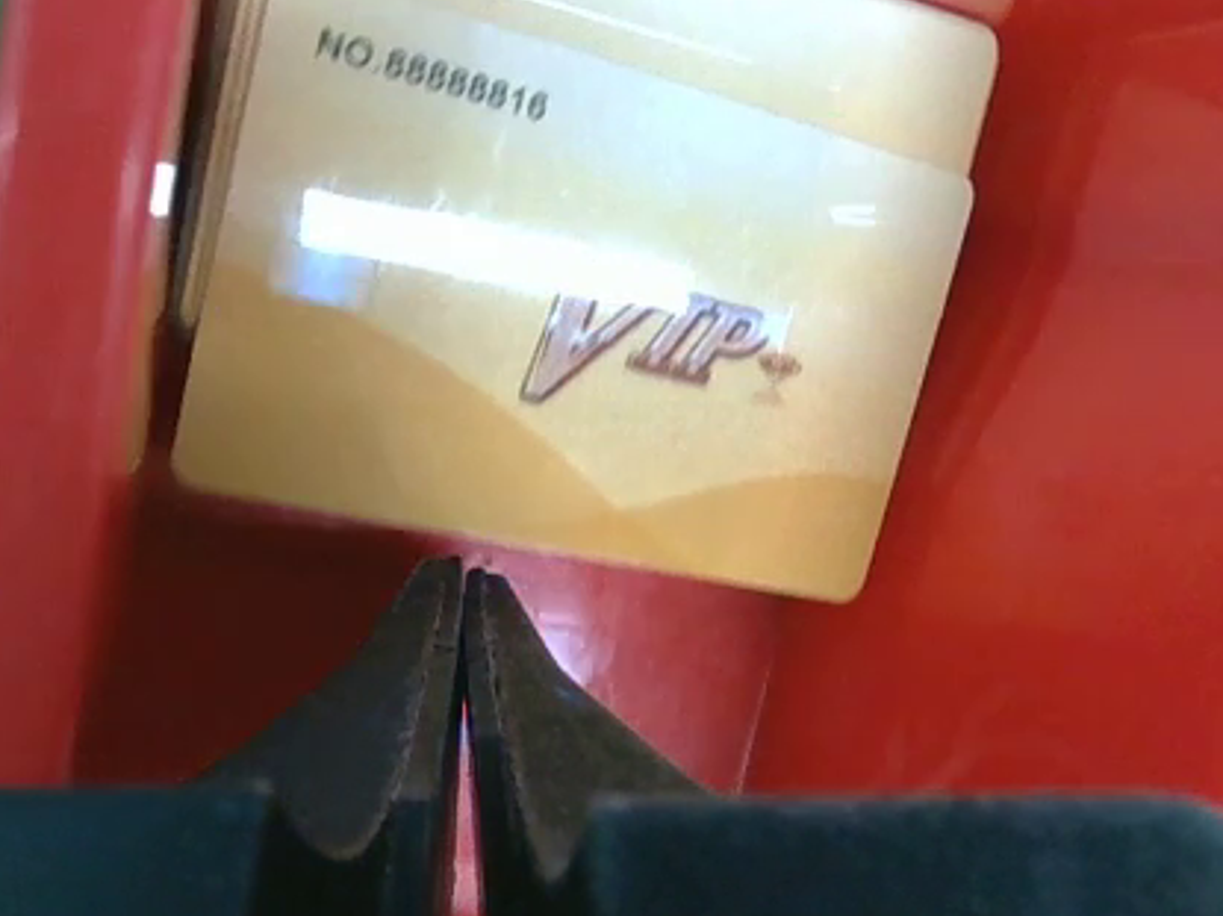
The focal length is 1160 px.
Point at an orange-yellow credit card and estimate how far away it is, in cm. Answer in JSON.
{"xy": [552, 298], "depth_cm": 12.3}
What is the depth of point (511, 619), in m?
0.12
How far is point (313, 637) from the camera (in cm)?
15.0
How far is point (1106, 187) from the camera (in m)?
0.12
